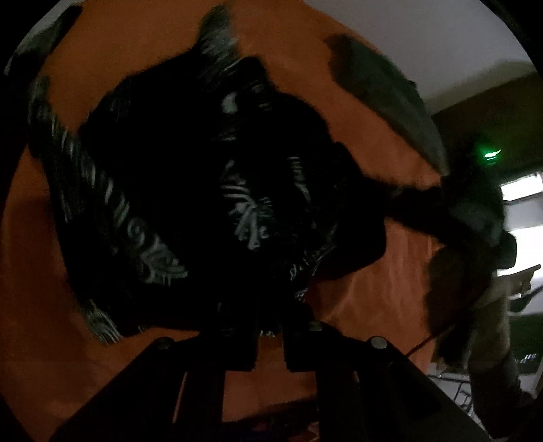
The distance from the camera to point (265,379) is 21.6 cm.
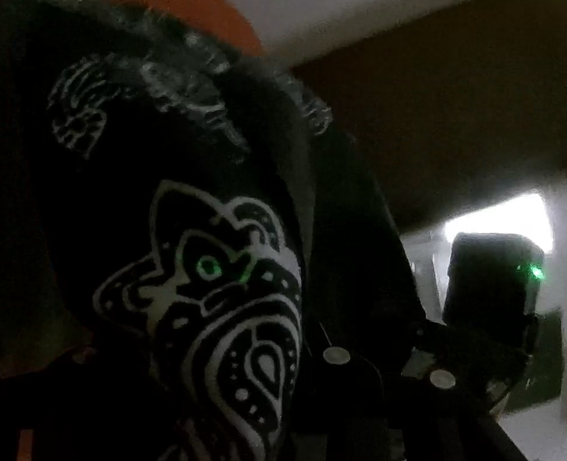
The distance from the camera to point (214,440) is 6.5 cm.
